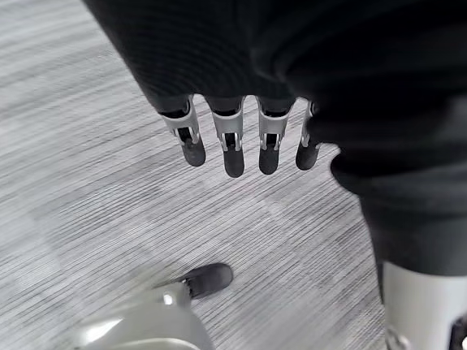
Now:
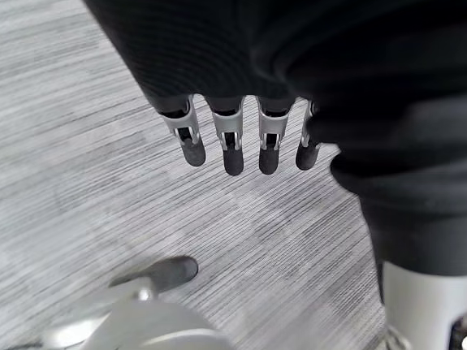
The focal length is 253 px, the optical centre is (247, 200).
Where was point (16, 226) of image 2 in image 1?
[68, 234]
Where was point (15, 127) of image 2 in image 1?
[67, 143]
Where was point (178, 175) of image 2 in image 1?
[213, 184]
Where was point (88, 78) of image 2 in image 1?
[130, 97]
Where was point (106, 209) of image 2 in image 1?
[148, 217]
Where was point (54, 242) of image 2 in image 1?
[101, 248]
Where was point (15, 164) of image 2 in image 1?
[67, 177]
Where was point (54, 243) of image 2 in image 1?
[102, 249]
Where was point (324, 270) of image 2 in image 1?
[358, 278]
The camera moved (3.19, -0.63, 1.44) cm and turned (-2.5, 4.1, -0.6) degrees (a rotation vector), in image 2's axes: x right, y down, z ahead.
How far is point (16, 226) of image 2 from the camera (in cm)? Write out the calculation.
Match in image 1: (68, 234)
Lens distortion: small
Corrected for the turn = (68, 234) rotated by (2.5, -4.1, 0.6) degrees = (40, 222)
Disparity in x = 40 − 16 = 24 px
Pixels from centre = 40 − 247 = -207 px
Depth = (focal length × move right − pixels from centre × move ahead) / disparity = (253 × 3.19 − (-207) × 1.44) / 24 = (807.07 − (-298.08)) / 24 = 1105.15 / 24 = 46.0 cm
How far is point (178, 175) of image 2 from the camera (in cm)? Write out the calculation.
Match in image 1: (213, 184)
Lens distortion: small
Corrected for the turn = (213, 184) rotated by (2.5, -4.1, 0.6) degrees = (194, 172)
Disparity in x = 194 − 178 = 16 px
Pixels from centre = 194 − 247 = -53 px
Depth = (focal length × move right − pixels from centre × move ahead) / disparity = (253 × 3.19 − (-53) × 1.44) / 16 = (807.07 − (-76.32)) / 16 = 883.39 / 16 = 55.2 cm
